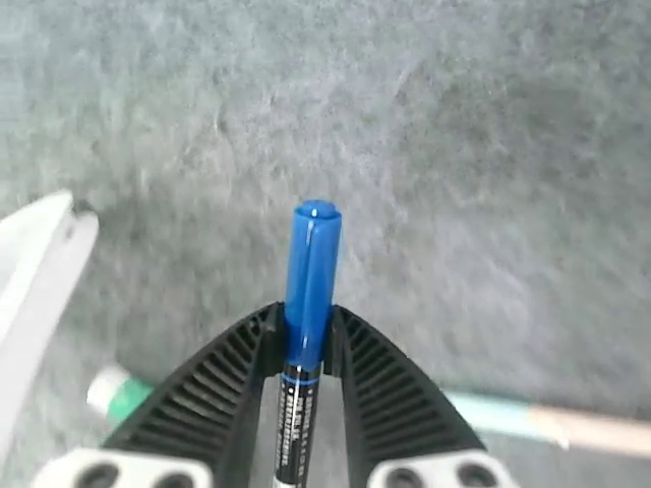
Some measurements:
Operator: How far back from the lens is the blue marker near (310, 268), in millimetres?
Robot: 118
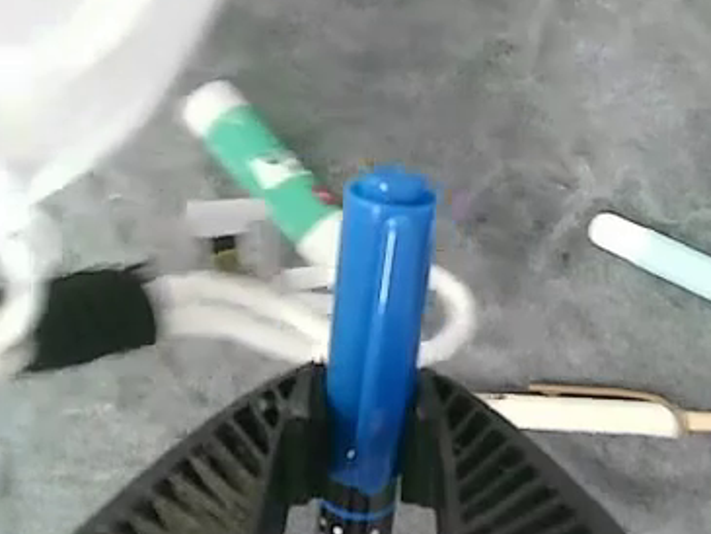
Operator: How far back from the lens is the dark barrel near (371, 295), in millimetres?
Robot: 118
